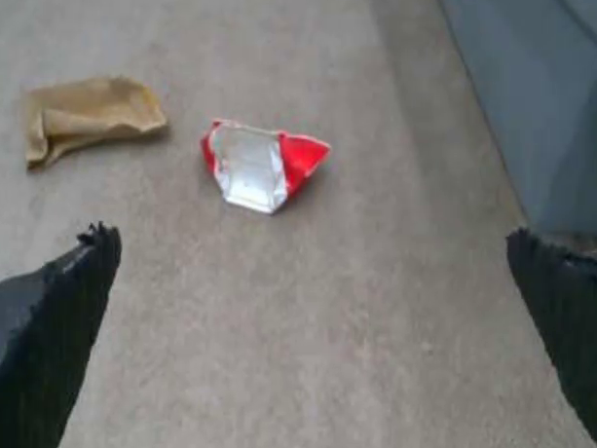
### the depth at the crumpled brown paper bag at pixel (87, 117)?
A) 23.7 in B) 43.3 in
A)

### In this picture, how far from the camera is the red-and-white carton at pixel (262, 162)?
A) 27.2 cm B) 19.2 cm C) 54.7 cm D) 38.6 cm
C)

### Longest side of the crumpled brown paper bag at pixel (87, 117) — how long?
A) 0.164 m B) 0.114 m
A)

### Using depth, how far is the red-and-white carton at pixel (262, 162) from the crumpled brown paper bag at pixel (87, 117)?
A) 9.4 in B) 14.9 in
A)

